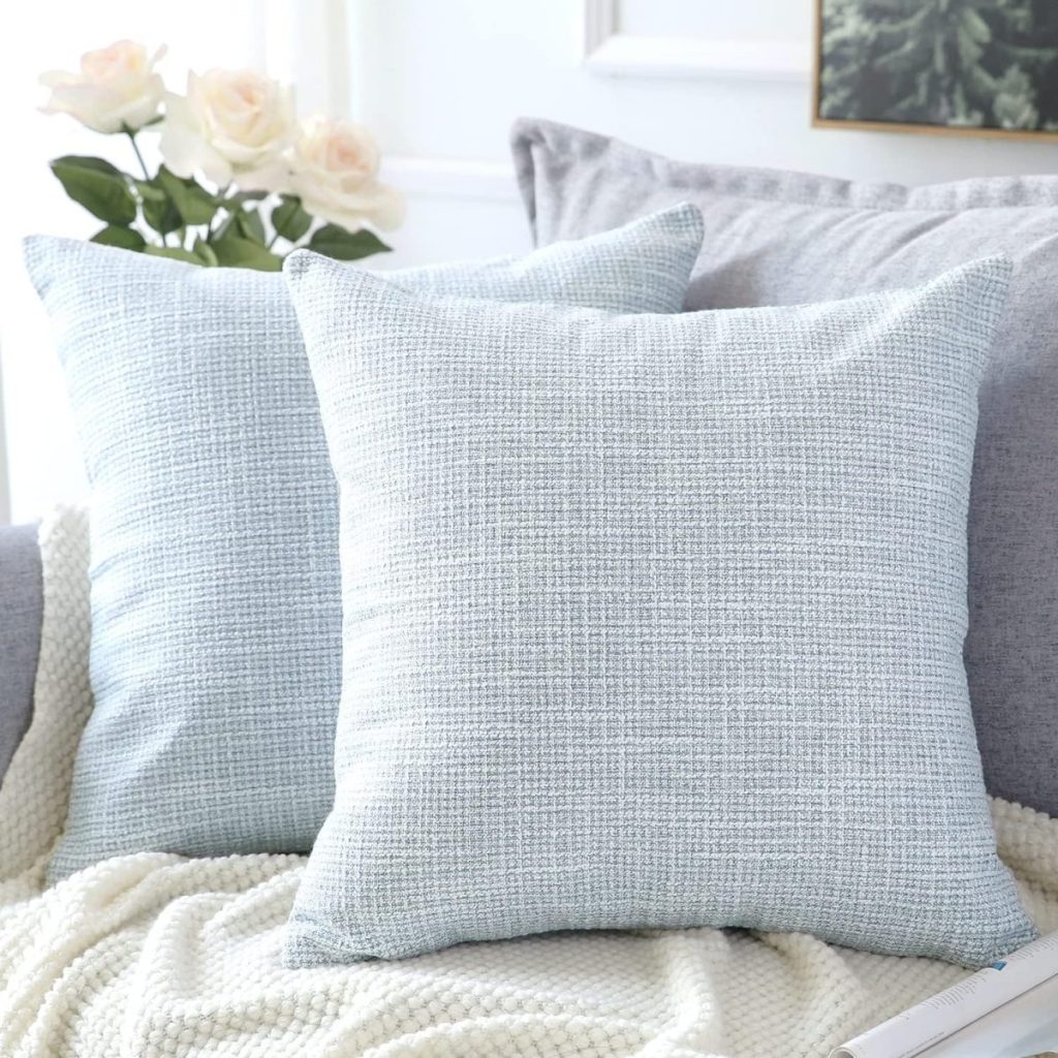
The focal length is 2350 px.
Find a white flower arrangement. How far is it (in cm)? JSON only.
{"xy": [221, 167], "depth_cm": 170.3}
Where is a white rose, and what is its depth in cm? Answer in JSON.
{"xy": [229, 128], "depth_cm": 169.7}
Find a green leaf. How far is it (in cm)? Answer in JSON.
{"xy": [96, 187], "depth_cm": 175.6}
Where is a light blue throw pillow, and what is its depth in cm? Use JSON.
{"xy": [651, 623], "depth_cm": 132.0}
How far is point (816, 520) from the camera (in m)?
1.333
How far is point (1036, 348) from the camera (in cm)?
143.9
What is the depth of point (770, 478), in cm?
133.5
